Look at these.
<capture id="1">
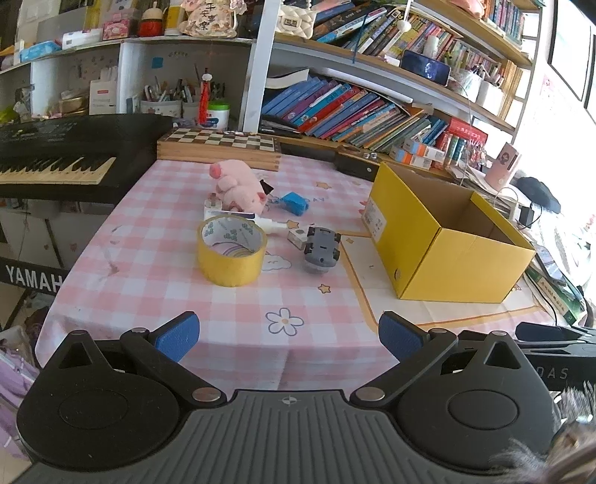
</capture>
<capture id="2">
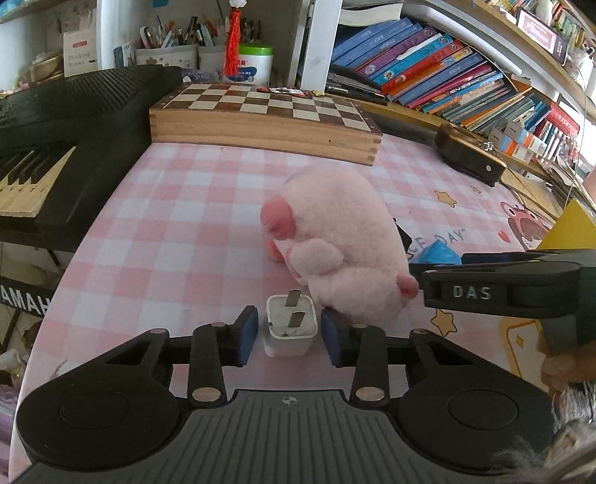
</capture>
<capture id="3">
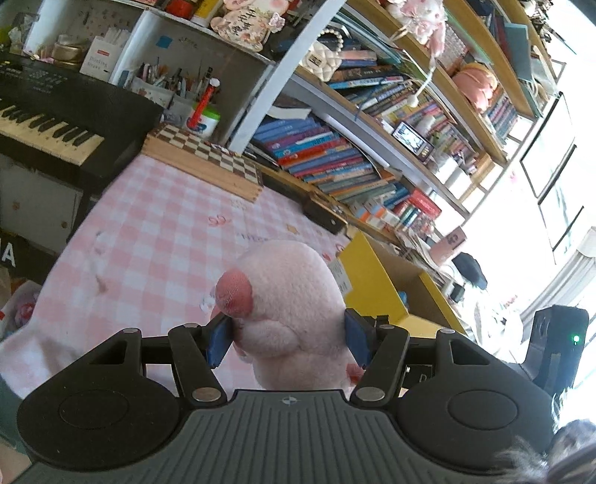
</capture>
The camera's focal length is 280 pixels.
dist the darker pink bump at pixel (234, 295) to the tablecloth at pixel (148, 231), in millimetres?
~301 mm

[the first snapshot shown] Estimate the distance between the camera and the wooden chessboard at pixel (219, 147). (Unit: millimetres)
~566 mm

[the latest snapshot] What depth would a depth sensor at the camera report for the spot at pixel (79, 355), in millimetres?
~183 mm

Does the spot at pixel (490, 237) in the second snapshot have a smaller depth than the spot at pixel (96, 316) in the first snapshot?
no

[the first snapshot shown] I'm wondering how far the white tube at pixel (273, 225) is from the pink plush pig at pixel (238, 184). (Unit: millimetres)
~80 mm

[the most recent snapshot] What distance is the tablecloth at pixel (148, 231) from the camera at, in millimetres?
~359 mm

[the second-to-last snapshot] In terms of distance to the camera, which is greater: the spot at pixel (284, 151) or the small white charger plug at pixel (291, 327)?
the spot at pixel (284, 151)

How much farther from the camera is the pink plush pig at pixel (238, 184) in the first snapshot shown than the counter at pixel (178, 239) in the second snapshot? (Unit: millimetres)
195 mm

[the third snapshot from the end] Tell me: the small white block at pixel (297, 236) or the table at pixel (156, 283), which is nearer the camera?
the table

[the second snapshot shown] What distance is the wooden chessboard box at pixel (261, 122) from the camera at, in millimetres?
~292 mm

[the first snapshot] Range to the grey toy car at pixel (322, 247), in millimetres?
~339 mm

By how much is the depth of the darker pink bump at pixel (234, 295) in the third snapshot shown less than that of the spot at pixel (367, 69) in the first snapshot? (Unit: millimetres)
568 mm

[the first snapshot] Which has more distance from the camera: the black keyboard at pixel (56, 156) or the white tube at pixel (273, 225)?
the black keyboard

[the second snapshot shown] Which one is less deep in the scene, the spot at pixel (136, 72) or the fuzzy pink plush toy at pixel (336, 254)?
the fuzzy pink plush toy at pixel (336, 254)

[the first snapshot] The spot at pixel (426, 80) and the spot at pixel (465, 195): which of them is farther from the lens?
the spot at pixel (426, 80)

